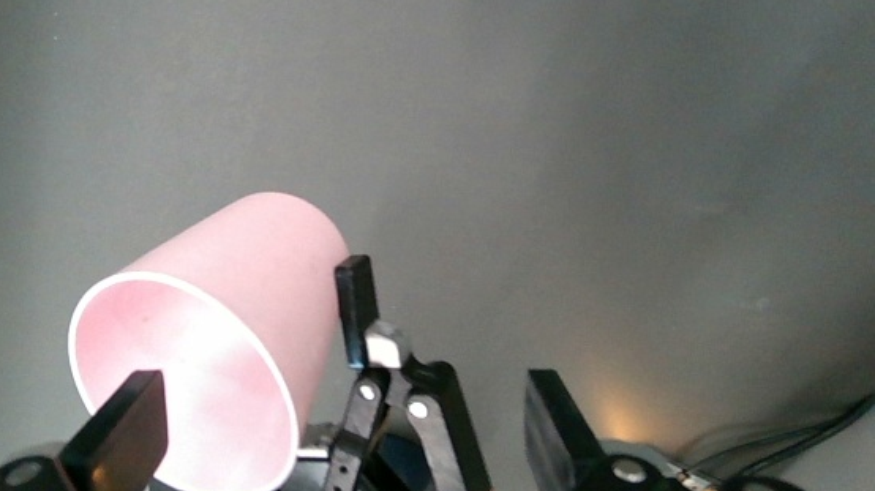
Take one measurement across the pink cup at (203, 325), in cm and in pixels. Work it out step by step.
Real size ≈ 11.7 cm
Endpoints: (156, 477), (244, 197)
Apparent size = √((244 - 156)² + (477 - 197)²) = 294 px
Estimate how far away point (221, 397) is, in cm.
25.8
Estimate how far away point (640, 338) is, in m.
0.687
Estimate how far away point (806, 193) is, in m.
0.584
